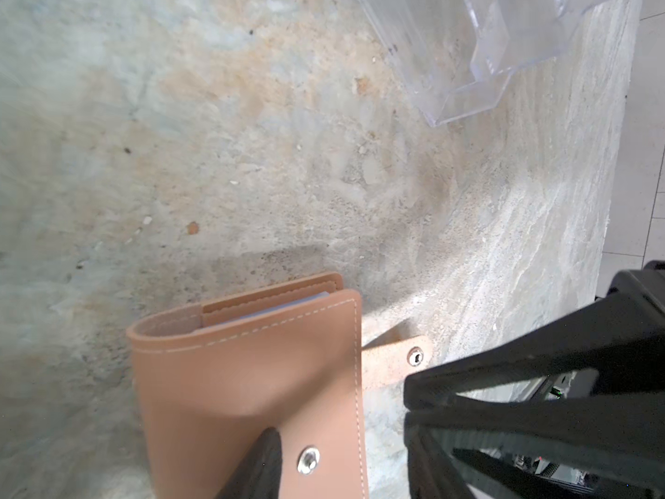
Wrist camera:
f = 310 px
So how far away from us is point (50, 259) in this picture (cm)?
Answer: 7.9
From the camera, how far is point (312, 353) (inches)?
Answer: 4.6
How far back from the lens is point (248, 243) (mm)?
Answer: 110
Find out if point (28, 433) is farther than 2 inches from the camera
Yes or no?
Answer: yes
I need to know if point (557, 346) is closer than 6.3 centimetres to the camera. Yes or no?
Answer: no
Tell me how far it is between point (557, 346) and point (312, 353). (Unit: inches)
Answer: 3.3
